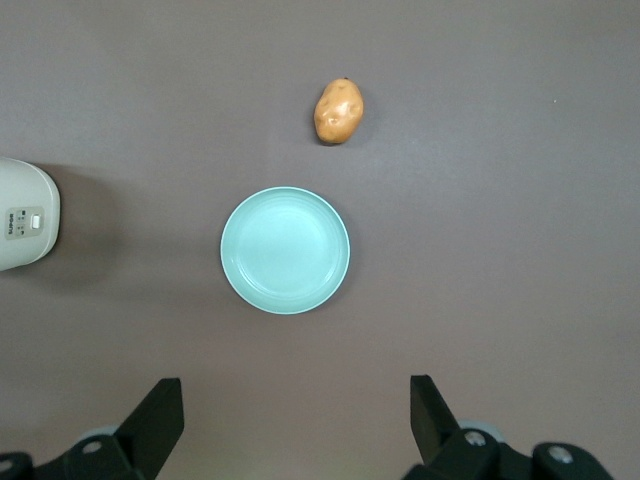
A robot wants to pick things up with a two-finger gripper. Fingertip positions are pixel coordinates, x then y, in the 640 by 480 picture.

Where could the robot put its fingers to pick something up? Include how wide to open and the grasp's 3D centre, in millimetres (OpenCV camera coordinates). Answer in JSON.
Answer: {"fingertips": [[313, 99], [364, 128]], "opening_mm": 87, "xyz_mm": [21, -187, 570]}

